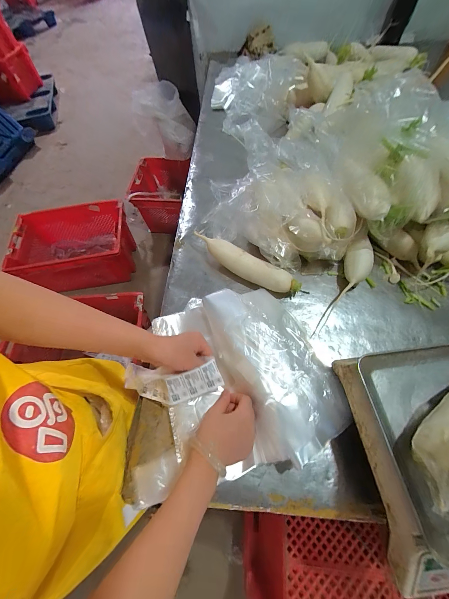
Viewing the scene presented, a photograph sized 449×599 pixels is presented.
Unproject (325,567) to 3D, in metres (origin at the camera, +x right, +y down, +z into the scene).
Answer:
(0.242, 0.645, 0.552)

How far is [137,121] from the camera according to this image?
1.475m

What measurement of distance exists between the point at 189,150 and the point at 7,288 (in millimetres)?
1535

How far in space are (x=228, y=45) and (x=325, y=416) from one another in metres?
2.135

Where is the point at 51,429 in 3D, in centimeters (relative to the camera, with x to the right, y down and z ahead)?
(-19.4, 14.5, 25.7)

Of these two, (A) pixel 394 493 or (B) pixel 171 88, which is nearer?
(A) pixel 394 493

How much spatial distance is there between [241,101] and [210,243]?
76.4cm

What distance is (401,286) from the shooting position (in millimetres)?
541

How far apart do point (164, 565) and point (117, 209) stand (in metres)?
1.662

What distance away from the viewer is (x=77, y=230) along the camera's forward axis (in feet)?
5.410

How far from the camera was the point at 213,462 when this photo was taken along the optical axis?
31.7 cm

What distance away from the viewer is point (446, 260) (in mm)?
536

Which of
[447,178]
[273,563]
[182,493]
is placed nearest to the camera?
[182,493]

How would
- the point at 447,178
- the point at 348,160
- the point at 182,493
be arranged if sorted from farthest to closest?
the point at 348,160 > the point at 447,178 > the point at 182,493

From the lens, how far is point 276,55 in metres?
1.014

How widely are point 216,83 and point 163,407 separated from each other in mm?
1305

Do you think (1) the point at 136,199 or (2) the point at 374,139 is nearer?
(2) the point at 374,139

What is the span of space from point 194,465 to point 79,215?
1.768 metres

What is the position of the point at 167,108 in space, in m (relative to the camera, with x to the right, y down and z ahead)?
(-0.356, -1.196, 1.434)

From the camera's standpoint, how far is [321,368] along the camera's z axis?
0.439m

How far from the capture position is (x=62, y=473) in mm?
243

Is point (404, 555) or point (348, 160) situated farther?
point (348, 160)

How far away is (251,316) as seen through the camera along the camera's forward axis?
44.2 centimetres
